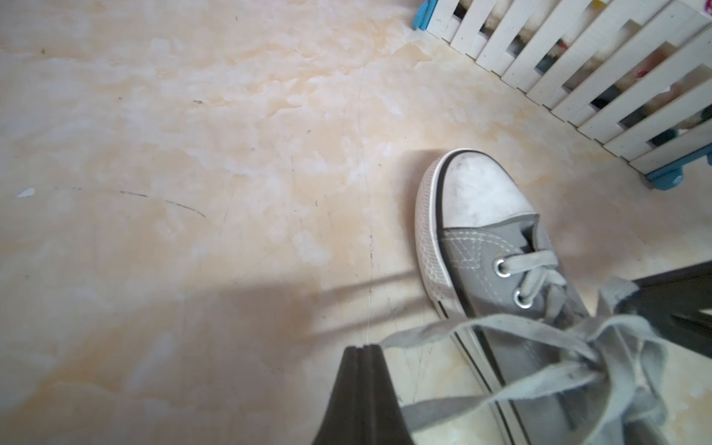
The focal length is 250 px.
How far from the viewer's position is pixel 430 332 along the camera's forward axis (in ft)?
0.475

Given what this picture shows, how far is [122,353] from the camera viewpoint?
11.5 cm

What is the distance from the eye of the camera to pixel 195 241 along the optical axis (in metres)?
0.140

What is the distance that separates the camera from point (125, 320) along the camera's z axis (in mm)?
120

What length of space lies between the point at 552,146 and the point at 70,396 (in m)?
0.364

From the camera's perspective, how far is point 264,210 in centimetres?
15.6

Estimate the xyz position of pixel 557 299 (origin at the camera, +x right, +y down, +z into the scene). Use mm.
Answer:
(96, 36, 121)

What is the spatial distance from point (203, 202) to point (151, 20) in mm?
158

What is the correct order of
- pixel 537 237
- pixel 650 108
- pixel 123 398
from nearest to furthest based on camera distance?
pixel 123 398
pixel 537 237
pixel 650 108

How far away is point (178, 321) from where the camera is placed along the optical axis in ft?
0.408

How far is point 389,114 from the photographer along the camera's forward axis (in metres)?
0.211

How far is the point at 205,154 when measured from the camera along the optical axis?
0.162 m

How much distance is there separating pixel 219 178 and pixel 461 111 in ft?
0.687

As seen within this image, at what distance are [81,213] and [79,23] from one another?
14.6cm

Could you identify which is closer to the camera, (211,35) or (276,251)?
(276,251)

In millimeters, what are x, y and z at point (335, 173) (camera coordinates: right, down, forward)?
(-17, -31, 177)

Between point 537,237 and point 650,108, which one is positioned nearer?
point 537,237
